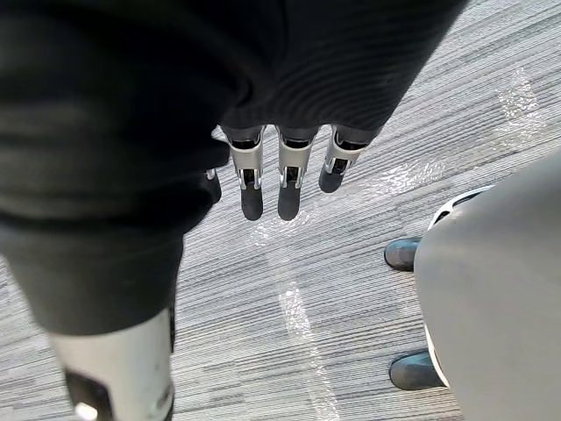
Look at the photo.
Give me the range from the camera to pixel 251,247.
63 centimetres
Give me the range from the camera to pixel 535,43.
45 centimetres
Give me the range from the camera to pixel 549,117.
44 centimetres
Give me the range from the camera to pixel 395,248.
49 centimetres
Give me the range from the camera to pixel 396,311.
51 centimetres
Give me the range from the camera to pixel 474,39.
48 centimetres
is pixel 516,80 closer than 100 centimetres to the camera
yes
